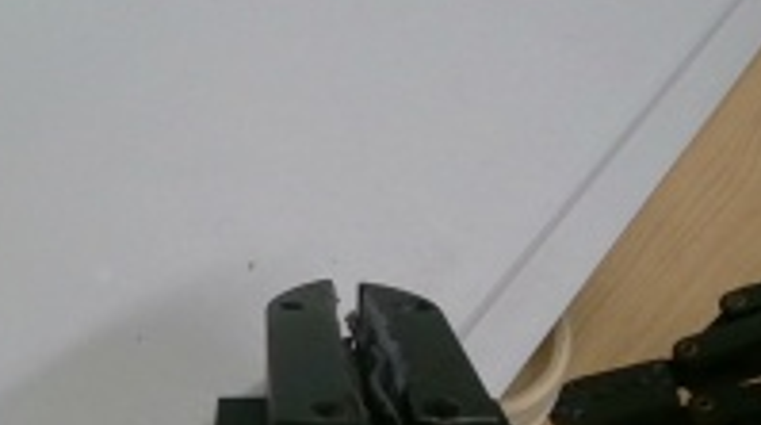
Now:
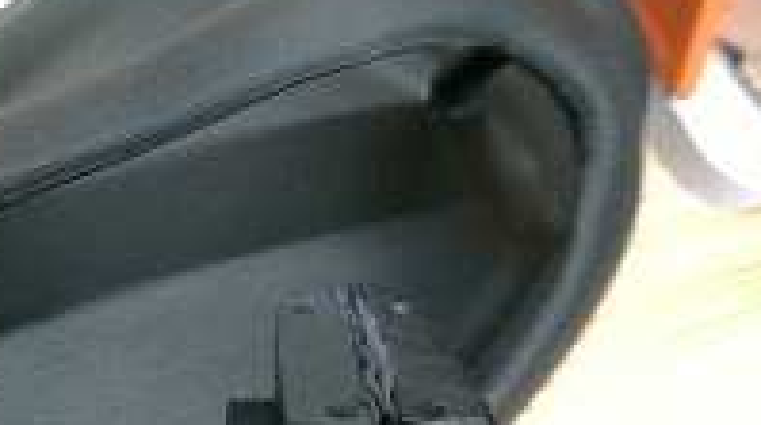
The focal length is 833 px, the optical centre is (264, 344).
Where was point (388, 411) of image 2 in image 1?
on the gripper
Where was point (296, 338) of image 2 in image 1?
moved
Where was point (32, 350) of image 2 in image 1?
out of view
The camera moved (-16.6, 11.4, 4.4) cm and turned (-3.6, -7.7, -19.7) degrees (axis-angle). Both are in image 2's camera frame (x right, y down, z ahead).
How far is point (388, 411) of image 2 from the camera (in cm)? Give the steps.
Match in image 1: it moves with the camera, so can't triangulate
Estimated depth ≈ 8.7 cm
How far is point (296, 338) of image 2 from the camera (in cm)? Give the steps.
Match in image 1: it moved, so can't triangulate
Estimated depth ≈ 10.0 cm
